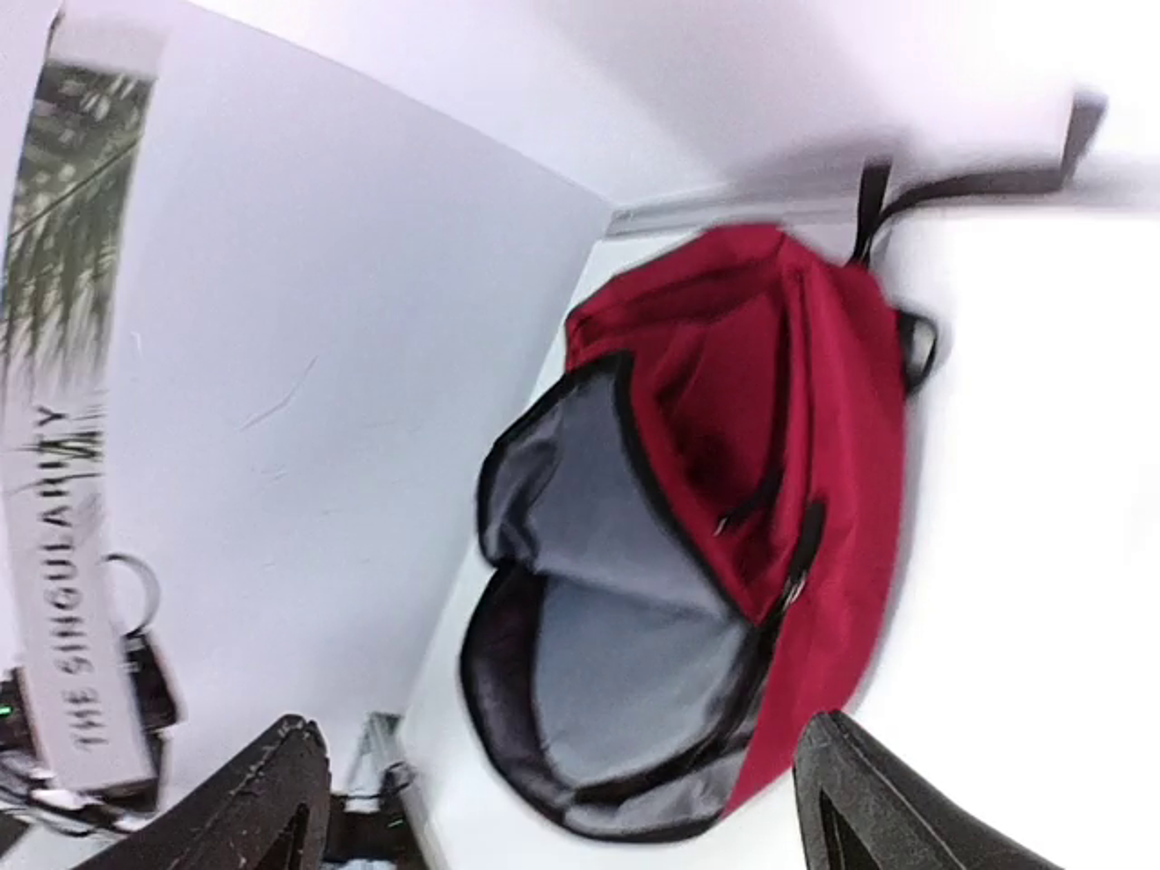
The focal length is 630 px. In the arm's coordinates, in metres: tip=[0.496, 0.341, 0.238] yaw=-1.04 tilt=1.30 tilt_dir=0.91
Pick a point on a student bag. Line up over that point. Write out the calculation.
Student bag: at (725, 544)
Where the gripper would land: (1001, 742)
Error right in the image ≈ -0.090 m
Error up in the image ≈ 0.125 m
Image right, in the arm's axes = (cos(yaw), sin(yaw)) = (cos(-1.04), sin(-1.04)) = (0.506, -0.862)
Image up, in the arm's axes = (-sin(yaw), cos(yaw)) = (0.862, 0.506)
Move = error right × image right + error up × image up = -0.090 × (0.506, -0.862) + 0.125 × (0.862, 0.506) = (0.062, 0.141) m
Goal = tip + move = (0.496, 0.341) + (0.062, 0.141) = (0.558, 0.482) m
Length of the move = √(0.062² + 0.141²) = 0.154 m
Already lined up (within 0.02 m)? 0.154 ≥ 0.02, so no
